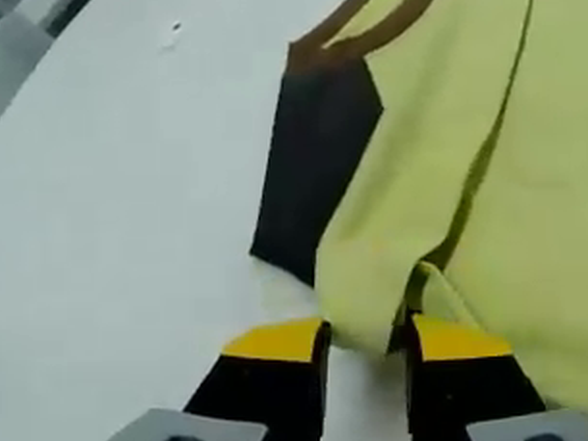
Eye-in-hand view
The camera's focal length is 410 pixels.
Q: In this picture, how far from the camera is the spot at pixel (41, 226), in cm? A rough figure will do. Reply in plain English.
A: The spot at pixel (41, 226) lies at roughly 34cm from the camera.
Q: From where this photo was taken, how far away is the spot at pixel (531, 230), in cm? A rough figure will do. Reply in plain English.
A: The spot at pixel (531, 230) lies at roughly 13cm from the camera.
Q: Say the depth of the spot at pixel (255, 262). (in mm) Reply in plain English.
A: The camera is separated from the spot at pixel (255, 262) by 194mm.
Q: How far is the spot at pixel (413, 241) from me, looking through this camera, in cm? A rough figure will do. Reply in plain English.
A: The spot at pixel (413, 241) lies at roughly 14cm from the camera.
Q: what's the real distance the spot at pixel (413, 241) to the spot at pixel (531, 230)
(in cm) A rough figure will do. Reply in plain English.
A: distance from the spot at pixel (413, 241) to the spot at pixel (531, 230) is roughly 4cm
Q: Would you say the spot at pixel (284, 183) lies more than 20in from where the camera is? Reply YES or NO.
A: NO
